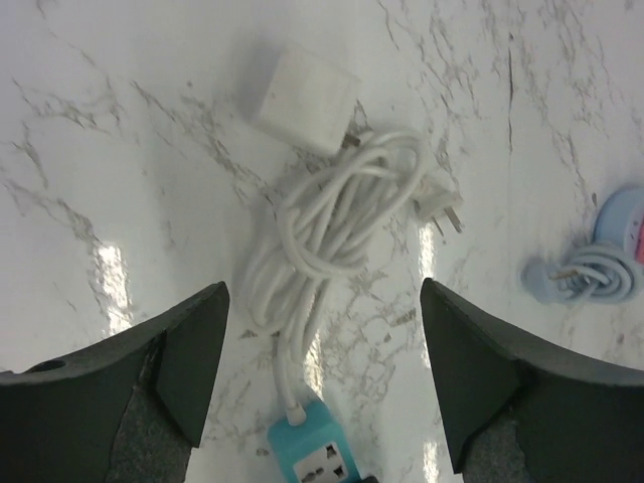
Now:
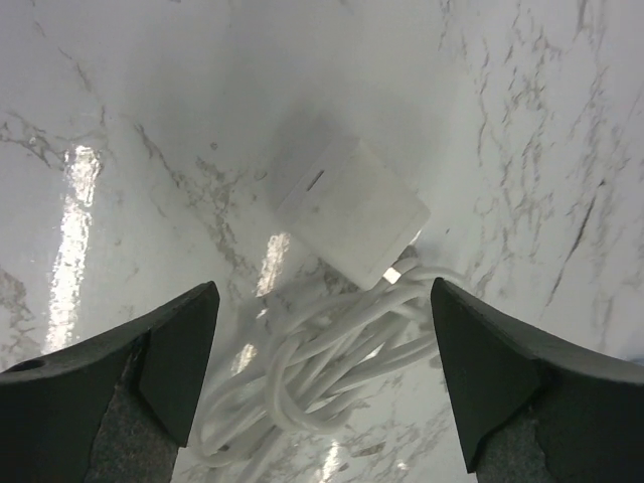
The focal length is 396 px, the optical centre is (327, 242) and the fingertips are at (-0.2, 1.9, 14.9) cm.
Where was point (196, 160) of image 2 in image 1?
[180, 97]
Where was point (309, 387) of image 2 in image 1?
[322, 243]
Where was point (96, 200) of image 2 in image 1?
[120, 145]
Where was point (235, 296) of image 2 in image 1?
[243, 197]
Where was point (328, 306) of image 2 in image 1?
[314, 180]
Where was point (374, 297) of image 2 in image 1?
[347, 162]
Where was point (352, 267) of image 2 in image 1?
[316, 137]
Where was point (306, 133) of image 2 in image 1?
[253, 57]
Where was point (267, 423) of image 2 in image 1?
[299, 277]
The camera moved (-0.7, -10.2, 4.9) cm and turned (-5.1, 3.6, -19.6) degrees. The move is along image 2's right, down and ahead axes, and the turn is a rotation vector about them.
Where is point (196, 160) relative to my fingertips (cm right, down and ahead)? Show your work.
Same point in image 1: (180, 97)
Lens distortion: small
Without the rotation = (180, 97) rotated by (5.1, -3.6, 19.6) degrees = (212, 4)
Parallax in y = 4 - 160 = -156 px
Pixels from centre = 4 - 242 = -238 px
Depth = (focal length × move down - pixels from centre × move ahead) / parallax = (396 × (-10.2) - (-238) × 4.9) / (-156) = (-4039.2 - (-1166.2)) / (-156) = -2873 / (-156) = 18.4 cm
Right of the camera = (x - centre x) × depth / focal length = (196 - 327) × 18.4 / 396 = -6.1 cm
Down from the camera = (y - centre y) × depth / focal length = (160 - 242) × 18.4 / 396 = -3.8 cm
From the fingertips = (right, down, depth) - fingertips = (-6.1, -3.8, 18.4) - (-0.2, 1.9, 14.9) = (-5.9, -5.7, 3.5) cm
Would the fingertips close on that exact spot? no
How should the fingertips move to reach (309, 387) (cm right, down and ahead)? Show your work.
Same point in image 1: (322, 243)
Lens distortion: small
Without the rotation = (322, 243) rotated by (5.1, -3.6, 19.6) degrees = (303, 202)
Parallax in y = 202 - 387 = -185 px
Pixels from centre = 202 - 242 = -40 px
Depth = (focal length × move down - pixels from centre × move ahead) / parallax = (396 × (-10.2) - (-40) × 4.9) / (-185) = (-4039.2 - (-196)) / (-185) = -3843.2 / (-185) = 20.8 cm
Right of the camera = (x - centre x) × depth / focal length = (309 - 327) × 20.8 / 396 = -0.9 cm
Down from the camera = (y - centre y) × depth / focal length = (387 - 242) × 20.8 / 396 = 7.6 cm
From the fingertips = (right, down, depth) - fingertips = (-0.9, 7.6, 20.8) - (-0.2, 1.9, 14.9) = (-0.7, 5.7, 5.9) cm
Would the fingertips close on that exact spot? no
